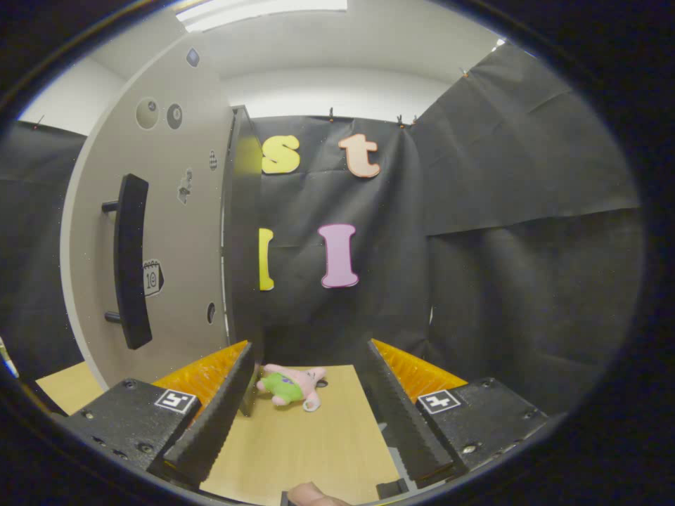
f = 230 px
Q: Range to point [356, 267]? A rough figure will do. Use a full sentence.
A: Along the camera's viewing axis, point [356, 267] is 93 cm out.
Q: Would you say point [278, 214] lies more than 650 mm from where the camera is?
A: Yes
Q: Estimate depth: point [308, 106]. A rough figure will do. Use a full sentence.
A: In this image, the depth of point [308, 106] is roughly 107 cm.
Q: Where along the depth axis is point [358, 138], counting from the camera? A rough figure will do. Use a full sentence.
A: Point [358, 138] appears at a camera distance of 96 cm.
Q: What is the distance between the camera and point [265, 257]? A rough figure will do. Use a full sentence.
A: From the viewpoint of this photo, point [265, 257] is 91 cm away.
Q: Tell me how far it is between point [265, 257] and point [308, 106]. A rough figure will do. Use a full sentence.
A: Measured in 3D, the distance from point [265, 257] to point [308, 106] is 102 cm.
